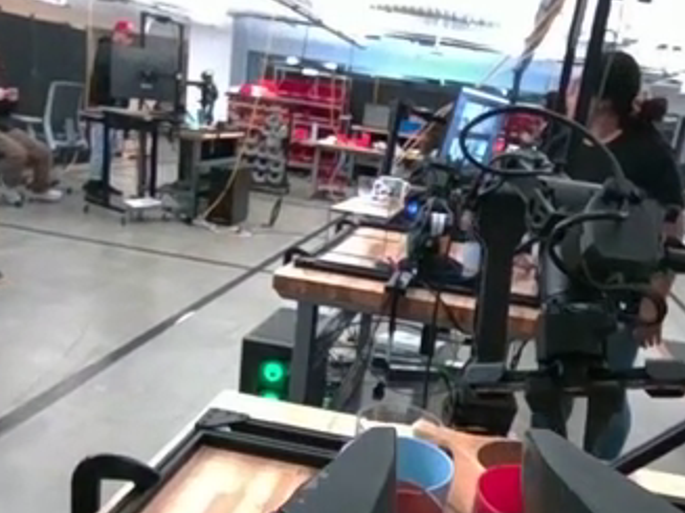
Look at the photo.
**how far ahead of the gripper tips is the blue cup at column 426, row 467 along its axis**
0.317 m

